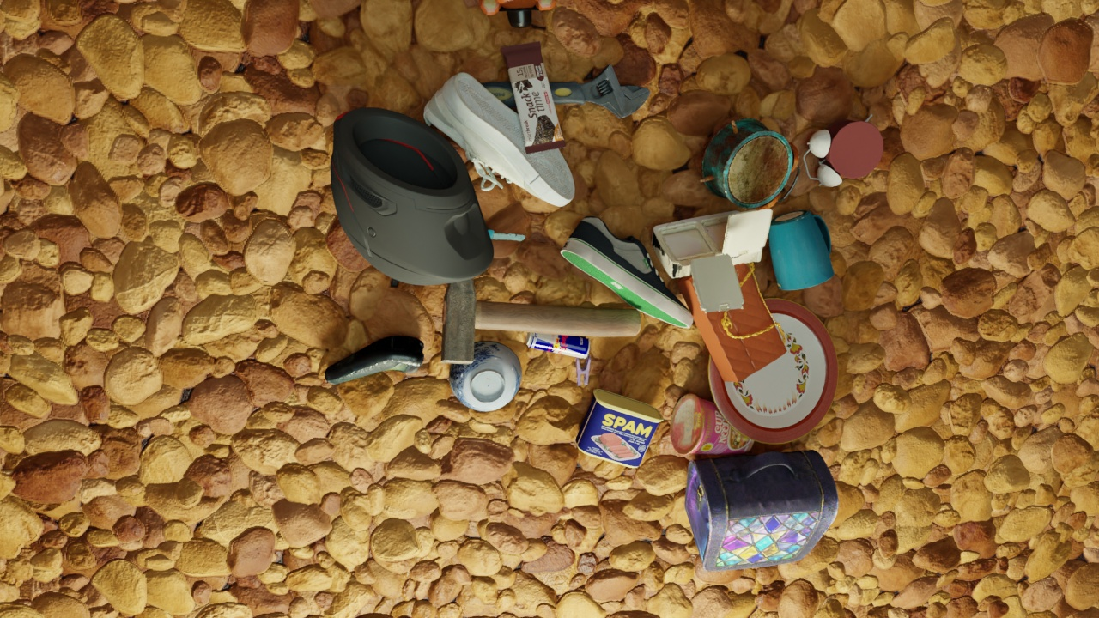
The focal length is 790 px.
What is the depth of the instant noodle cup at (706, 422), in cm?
125.5
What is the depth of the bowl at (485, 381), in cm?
119.6
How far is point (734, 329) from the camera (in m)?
1.16
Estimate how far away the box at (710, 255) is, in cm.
109.2
